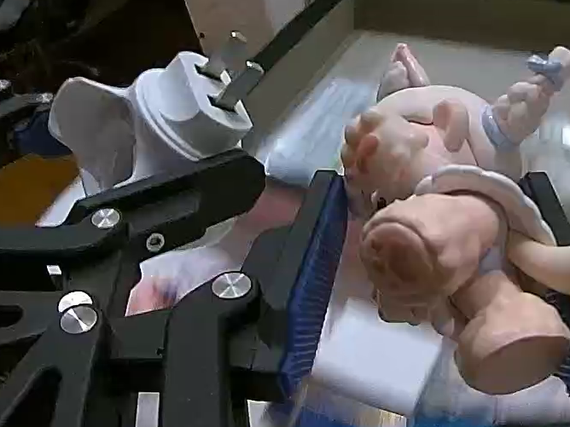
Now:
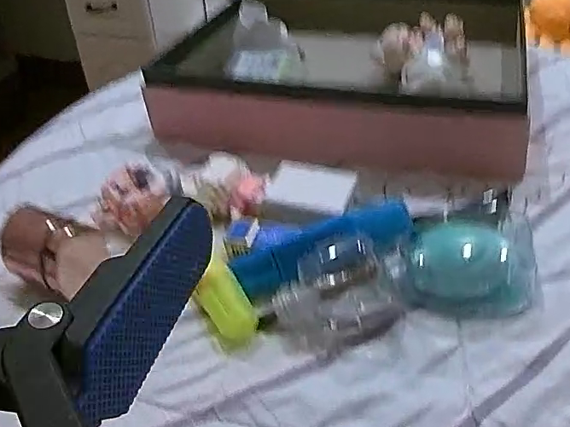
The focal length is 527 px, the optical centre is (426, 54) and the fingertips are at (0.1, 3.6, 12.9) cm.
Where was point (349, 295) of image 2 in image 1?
out of view
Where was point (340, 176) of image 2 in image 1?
[419, 340]
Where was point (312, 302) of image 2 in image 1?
out of view
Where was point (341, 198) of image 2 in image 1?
[416, 379]
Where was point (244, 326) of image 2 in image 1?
out of view
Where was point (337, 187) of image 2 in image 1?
[413, 360]
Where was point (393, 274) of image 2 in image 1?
out of view
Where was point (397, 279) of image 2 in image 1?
out of view
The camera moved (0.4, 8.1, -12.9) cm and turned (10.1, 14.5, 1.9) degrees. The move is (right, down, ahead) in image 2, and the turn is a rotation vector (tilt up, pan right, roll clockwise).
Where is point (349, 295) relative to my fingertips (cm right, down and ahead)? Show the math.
Same point in image 1: out of view, so can't triangulate
Depth ≈ 21.8 cm
Right of the camera ≈ -3.5 cm
Down from the camera ≈ 10.9 cm
From the fingertips = (right, down, depth) - fingertips = (-3.5, 10.9, 21.8) - (0.1, 3.6, 12.9) = (-3.6, 7.3, 8.9) cm
Between the fingers? no
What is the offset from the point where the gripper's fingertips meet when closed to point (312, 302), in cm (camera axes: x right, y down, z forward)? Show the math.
Same point in image 1: out of view, so can't triangulate
Depth ≈ 21.7 cm
Right of the camera ≈ -5.2 cm
Down from the camera ≈ 11.4 cm
From the fingertips = (right, down, depth) - fingertips = (-5.2, 11.4, 21.7) - (0.1, 3.6, 12.9) = (-5.3, 7.8, 8.8) cm
Between the fingers? no
